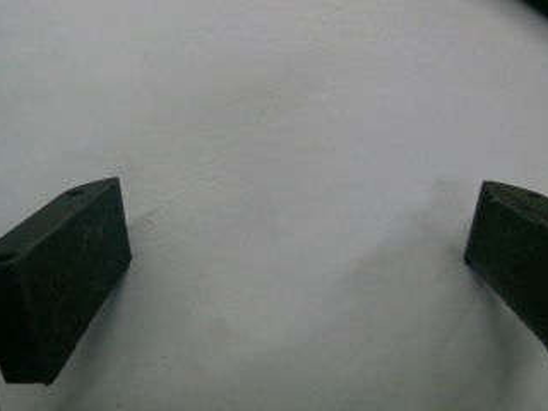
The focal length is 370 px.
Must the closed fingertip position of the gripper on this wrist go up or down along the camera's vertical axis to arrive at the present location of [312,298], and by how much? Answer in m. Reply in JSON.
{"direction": "down", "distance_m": 0.022}

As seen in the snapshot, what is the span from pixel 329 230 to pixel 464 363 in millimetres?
47

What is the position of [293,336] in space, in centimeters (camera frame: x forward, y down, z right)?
(9.2, 3.2, 0.5)

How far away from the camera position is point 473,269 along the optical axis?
99 mm

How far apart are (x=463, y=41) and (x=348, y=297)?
0.345ft

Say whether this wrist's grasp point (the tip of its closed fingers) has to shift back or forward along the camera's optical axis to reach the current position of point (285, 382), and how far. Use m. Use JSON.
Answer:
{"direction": "back", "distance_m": 0.024}

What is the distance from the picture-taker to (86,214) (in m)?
0.073

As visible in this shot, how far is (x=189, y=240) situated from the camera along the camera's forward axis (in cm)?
10.1

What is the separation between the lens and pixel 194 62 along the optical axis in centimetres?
12.7

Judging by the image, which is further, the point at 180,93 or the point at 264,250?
the point at 180,93

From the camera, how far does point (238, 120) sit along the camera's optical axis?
118 millimetres

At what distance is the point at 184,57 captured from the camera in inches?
5.02

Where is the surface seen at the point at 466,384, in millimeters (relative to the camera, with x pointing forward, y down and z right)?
(89, 43, 46)

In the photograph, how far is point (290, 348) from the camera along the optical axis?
91mm

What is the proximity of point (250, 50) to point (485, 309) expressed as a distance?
108mm

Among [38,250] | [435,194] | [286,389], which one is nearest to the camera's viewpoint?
[38,250]

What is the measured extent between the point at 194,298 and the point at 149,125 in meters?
0.056

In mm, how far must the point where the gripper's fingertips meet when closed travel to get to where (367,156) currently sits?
25

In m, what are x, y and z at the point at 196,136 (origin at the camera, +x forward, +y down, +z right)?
(0.115, -0.021, -0.024)

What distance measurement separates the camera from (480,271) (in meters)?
0.091

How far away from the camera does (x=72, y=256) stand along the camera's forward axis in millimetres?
69

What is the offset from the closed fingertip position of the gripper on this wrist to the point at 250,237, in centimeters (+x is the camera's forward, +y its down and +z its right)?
(-1.0, 0.7, -1.6)

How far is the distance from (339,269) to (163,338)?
0.157ft

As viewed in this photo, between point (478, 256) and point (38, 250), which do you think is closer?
point (38, 250)

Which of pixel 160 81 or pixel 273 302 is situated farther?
pixel 160 81

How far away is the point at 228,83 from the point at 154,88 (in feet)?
0.079

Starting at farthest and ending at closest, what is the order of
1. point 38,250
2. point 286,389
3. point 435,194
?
point 435,194 > point 286,389 > point 38,250
